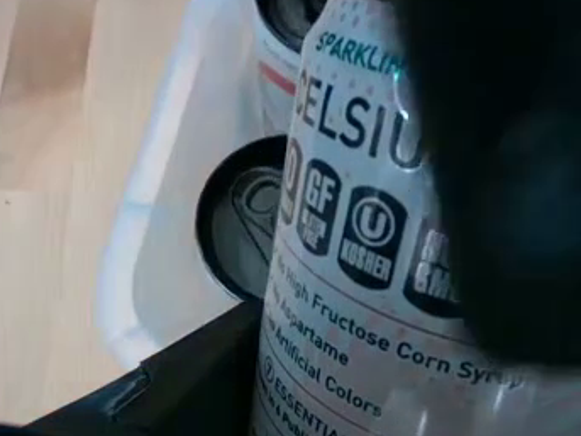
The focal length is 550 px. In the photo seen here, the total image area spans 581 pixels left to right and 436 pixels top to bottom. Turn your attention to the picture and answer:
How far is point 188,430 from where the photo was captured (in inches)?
2.81

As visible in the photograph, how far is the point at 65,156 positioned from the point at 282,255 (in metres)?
0.293

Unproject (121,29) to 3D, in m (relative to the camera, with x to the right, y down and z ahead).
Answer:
(-0.109, -0.122, 0.371)

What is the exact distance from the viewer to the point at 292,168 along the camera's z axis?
0.076 m

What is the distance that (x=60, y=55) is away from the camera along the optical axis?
14.29 inches

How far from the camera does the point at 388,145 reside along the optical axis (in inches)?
2.40

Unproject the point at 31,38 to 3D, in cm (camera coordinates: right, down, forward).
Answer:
(-16.3, -11.4, 36.6)

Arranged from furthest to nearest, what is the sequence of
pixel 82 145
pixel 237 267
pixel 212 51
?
pixel 82 145
pixel 212 51
pixel 237 267

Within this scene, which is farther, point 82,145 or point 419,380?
point 82,145

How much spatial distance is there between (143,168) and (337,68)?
12.2 centimetres

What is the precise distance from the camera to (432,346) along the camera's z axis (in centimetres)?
6.3

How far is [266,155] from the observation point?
0.166 meters

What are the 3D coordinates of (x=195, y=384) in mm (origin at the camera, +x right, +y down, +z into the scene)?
(-12, 22, 73)

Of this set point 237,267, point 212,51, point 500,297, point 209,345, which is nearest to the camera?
point 500,297

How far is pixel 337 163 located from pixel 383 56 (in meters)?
0.013

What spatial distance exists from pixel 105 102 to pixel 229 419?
0.997 feet

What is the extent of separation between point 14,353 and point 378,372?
0.282 metres

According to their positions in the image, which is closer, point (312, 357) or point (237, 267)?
point (312, 357)

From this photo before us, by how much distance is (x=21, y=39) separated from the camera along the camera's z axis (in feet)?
1.201

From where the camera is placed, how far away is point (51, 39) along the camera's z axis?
0.366 meters

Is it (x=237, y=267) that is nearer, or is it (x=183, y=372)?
(x=183, y=372)

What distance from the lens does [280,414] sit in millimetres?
81

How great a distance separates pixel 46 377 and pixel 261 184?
19.9cm
